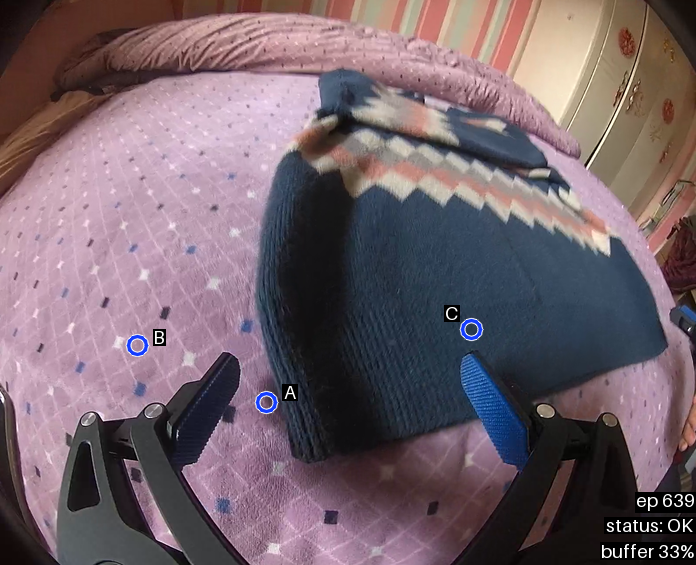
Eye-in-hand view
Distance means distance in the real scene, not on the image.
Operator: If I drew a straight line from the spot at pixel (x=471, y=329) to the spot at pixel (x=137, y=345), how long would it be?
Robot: 8 inches
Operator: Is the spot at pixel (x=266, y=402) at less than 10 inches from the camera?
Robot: yep
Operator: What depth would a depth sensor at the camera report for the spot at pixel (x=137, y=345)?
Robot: 5 inches
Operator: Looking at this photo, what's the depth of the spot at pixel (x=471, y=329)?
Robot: 6 inches
